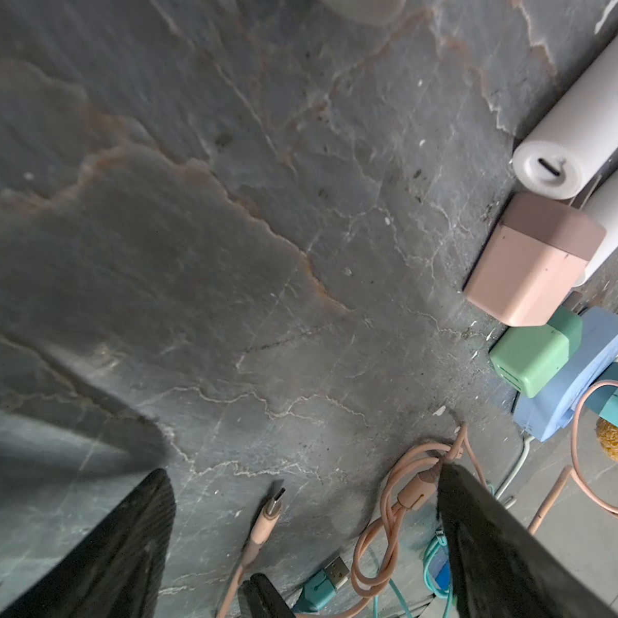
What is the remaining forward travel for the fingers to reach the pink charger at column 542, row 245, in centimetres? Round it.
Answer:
6 centimetres
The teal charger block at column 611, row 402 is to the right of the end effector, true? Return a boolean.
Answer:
true
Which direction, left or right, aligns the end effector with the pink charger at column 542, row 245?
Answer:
right
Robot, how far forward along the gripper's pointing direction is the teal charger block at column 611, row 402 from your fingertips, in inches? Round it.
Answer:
6 inches
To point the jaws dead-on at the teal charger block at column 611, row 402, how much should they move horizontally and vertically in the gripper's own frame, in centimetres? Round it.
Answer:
right: 25 centimetres and down: 11 centimetres
